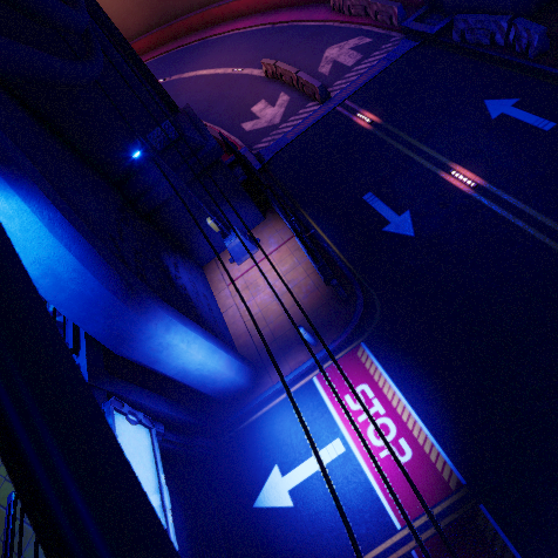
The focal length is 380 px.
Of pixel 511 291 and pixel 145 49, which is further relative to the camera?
pixel 145 49

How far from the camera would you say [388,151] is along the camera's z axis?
48.6 ft

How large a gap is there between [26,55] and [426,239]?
11.5 metres

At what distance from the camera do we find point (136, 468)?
747 cm

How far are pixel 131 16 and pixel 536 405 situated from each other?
4445 centimetres

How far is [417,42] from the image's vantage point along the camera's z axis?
17653 millimetres

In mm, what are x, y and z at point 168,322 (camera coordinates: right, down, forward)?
(-2584, 1052, 8991)

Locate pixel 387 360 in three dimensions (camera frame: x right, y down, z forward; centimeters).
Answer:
(306, 229, 1028)

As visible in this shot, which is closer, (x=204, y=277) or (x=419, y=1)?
(x=204, y=277)

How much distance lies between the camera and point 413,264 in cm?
1153

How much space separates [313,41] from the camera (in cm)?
2321

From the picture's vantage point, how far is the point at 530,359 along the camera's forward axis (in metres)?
8.58

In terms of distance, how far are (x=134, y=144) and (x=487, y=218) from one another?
404 inches

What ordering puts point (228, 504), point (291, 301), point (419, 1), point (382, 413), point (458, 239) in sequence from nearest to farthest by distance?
point (382, 413)
point (228, 504)
point (458, 239)
point (291, 301)
point (419, 1)

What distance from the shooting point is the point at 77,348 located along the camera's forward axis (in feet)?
29.8

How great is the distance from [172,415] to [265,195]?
9.29 metres

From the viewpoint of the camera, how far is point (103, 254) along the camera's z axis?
8246 mm

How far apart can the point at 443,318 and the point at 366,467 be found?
14.6ft

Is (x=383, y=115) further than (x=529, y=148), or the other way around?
(x=383, y=115)

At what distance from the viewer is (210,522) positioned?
32.6 feet

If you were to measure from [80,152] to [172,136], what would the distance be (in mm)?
2875

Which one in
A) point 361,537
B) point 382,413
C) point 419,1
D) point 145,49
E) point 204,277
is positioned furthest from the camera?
point 145,49

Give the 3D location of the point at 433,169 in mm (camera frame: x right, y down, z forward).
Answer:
(5534, -3894, 13213)
